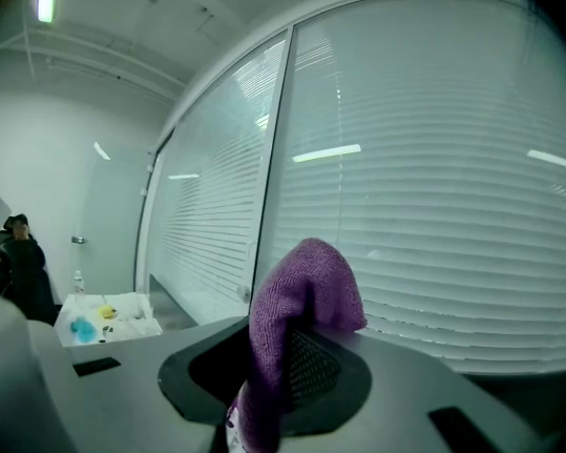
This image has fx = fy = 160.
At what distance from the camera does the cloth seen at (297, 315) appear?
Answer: Around 8.4 cm.
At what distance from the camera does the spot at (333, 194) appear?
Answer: Around 27.8 cm.
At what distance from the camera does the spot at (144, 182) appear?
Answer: Around 160.8 cm.
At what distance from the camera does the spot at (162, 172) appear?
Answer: Around 111.7 cm.
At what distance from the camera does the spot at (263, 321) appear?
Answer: Around 8.1 cm.
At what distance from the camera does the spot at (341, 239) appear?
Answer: Around 25.5 cm.
